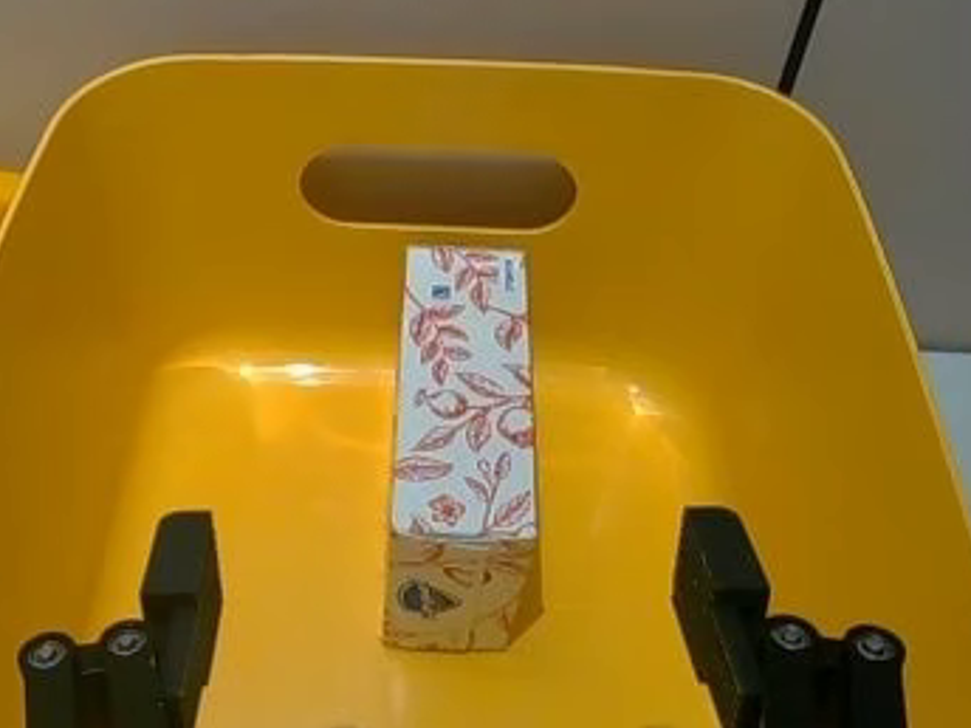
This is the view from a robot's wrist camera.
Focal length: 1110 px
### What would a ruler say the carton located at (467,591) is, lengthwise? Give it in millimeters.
around 113 millimeters

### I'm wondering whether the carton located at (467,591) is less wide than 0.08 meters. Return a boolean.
true

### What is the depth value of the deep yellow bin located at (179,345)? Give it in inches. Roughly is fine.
Approximately 15 inches.

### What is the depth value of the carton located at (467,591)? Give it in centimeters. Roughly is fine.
It's roughly 28 centimeters from the lens.

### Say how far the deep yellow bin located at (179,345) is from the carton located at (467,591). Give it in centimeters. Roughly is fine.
Around 14 centimeters, point to point.

